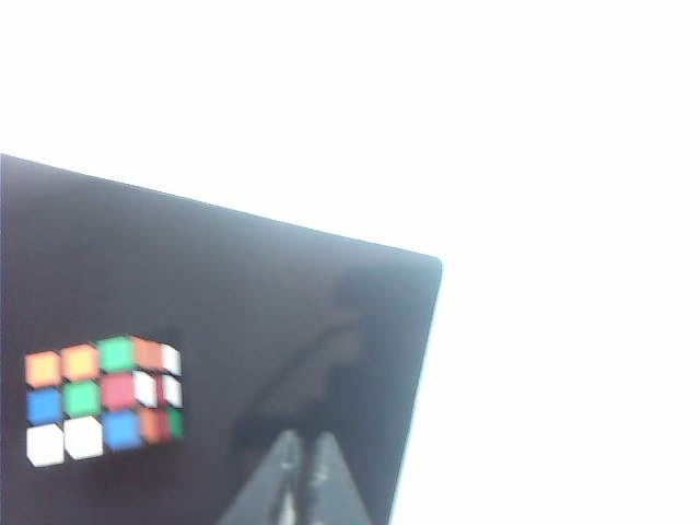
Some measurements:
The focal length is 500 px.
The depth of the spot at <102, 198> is 35 centimeters.
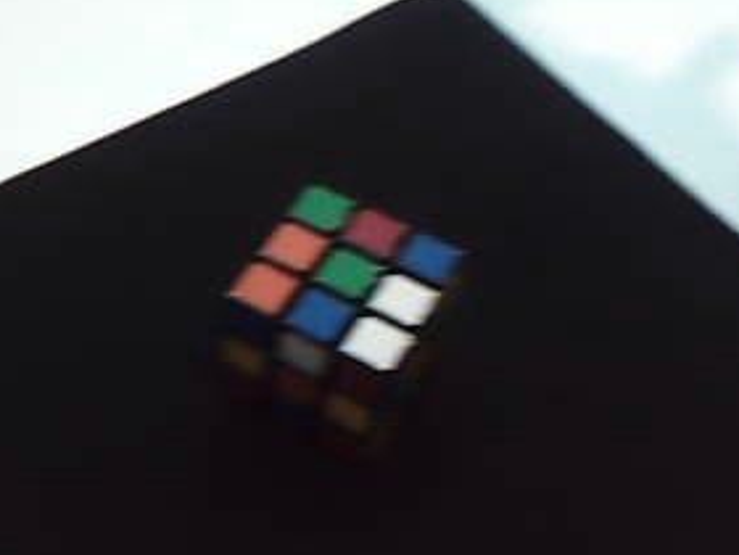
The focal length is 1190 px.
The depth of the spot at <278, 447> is 40 centimeters.
